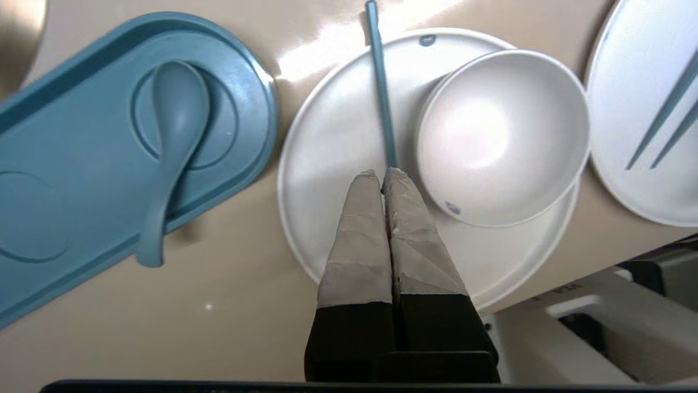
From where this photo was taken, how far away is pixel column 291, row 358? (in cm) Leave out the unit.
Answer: 34.2
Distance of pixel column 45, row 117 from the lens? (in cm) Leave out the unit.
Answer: 24.8
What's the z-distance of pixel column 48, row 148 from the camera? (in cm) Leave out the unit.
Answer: 25.3
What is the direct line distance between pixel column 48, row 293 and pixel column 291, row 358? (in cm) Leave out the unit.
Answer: 21.0
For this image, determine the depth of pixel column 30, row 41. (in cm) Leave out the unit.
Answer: 24.6
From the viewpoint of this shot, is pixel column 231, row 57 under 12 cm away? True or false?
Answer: false
